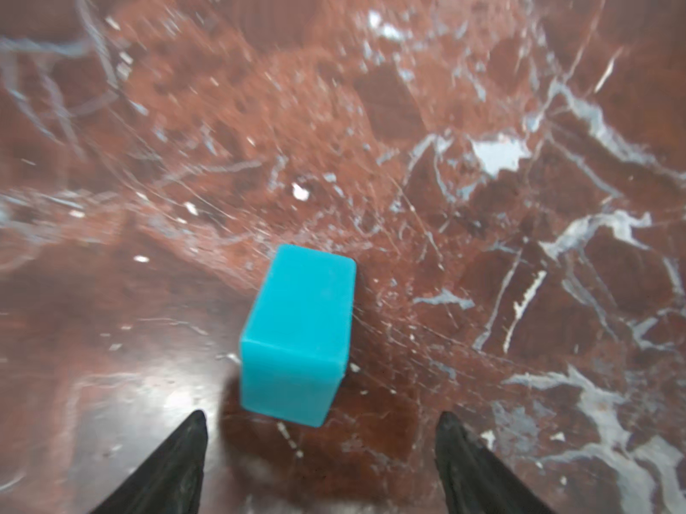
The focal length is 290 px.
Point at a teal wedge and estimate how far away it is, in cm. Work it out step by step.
Position in the image: (297, 333)
Edges: (246, 321), (349, 347)
Span in pixels = √((349 − 246)² + (347 − 321)²) = 106 px
True span ≈ 3.0 cm
Depth = focal length × true span / span in pixels = 290 × 3.0 / 106 = 8.2 cm
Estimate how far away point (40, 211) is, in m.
0.113
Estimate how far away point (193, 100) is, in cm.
11.6
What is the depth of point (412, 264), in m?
0.109
